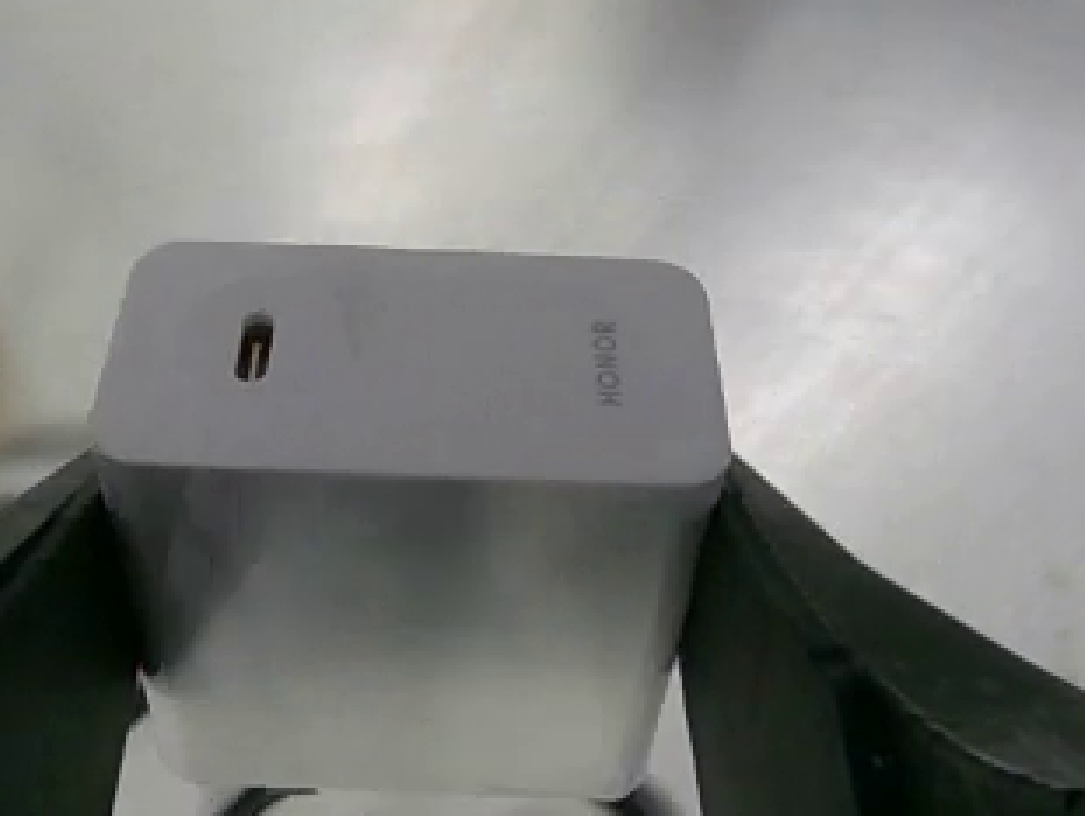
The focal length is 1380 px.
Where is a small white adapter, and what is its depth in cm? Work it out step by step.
Location: (414, 485)
Opposite edges: (113, 510), (701, 530)
Span in pixels = √((701 − 113)² + (530 − 510)²) = 588 px
Real span ≈ 5.1 cm
Depth = focal length × real span ÷ span in pixels = 1380 × 5.1 ÷ 588 = 12.0 cm
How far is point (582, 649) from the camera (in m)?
0.13
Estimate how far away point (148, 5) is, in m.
0.23
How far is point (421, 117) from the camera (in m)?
0.22
